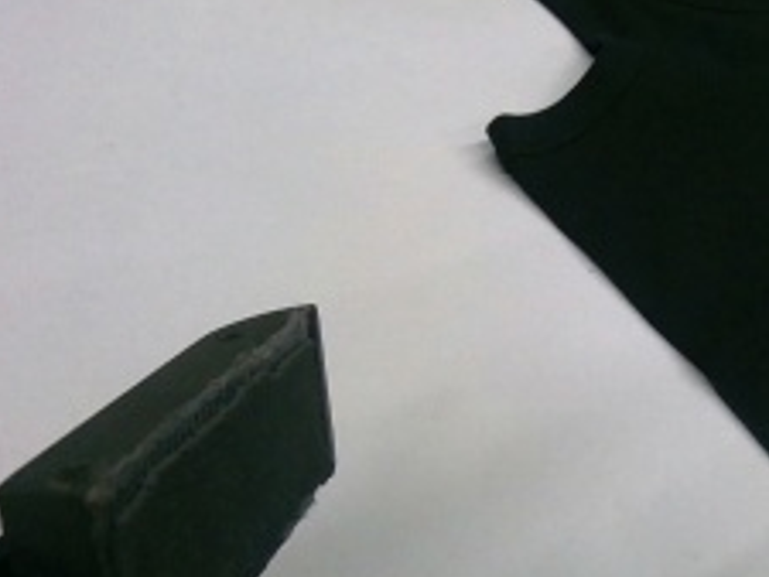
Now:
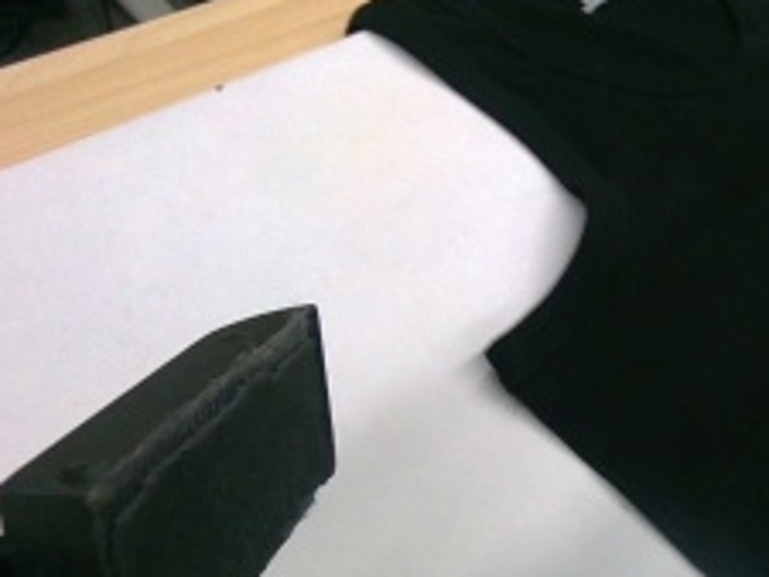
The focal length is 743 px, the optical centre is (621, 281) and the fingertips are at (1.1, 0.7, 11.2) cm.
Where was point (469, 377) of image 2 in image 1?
[471, 155]
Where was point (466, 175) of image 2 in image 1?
[500, 27]
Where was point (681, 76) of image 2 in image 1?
out of view
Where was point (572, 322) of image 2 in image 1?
[574, 129]
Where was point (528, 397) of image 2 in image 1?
[520, 176]
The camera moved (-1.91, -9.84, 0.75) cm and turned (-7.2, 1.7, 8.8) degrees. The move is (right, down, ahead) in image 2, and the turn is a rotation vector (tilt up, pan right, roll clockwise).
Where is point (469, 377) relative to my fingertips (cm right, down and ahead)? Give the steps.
Same point in image 1: (471, 155)
Lens distortion: small
Corrected for the turn = (471, 155) rotated by (7.2, -1.7, -8.8) degrees = (418, 83)
Parallax in y = 83 - 377 = -294 px
Pixels from centre = 83 - 281 = -198 px
Depth = (focal length * move down - pixels from centre * move ahead) / parallax = (743 * (-9.84) - (-198) * 0.75) / (-294) = (-7311.12 - (-148.5)) / (-294) = -7162.62 / (-294) = 24.4 cm
Right of the camera = (x - centre x) * depth / focal length = (469 - 621) * 24.4 / 743 = -5.0 cm
Down from the camera = (y - centre y) * depth / focal length = (377 - 281) * 24.4 / 743 = 3.2 cm
Offset = (right, down, depth) - fingertips = (-5.0, 3.2, 24.4) - (1.1, 0.7, 11.2) = (-6.1, 2.5, 13.2) cm
Between the fingers? no
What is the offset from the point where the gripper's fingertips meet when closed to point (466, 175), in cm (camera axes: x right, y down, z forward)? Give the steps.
Same point in image 1: (500, 27)
Lens distortion: small
Corrected for the turn = (500, 27) rotated by (7.2, -1.7, -8.8) degrees = (423, -59)
Parallax in y = -59 - 175 = -234 px
Pixels from centre = -59 - 281 = -340 px
Depth = (focal length * move down - pixels from centre * move ahead) / parallax = (743 * (-9.84) - (-340) * 0.75) / (-234) = (-7311.12 - (-255)) / (-234) = -7056.12 / (-234) = 30.2 cm
Right of the camera = (x - centre x) * depth / focal length = (466 - 621) * 30.2 / 743 = -6.3 cm
Down from the camera = (y - centre y) * depth / focal length = (175 - 281) * 30.2 / 743 = -4.3 cm
Offset = (right, down, depth) - fingertips = (-6.3, -4.3, 30.2) - (1.1, 0.7, 11.2) = (-7.4, -5.0, 19.0) cm
Between the fingers? no
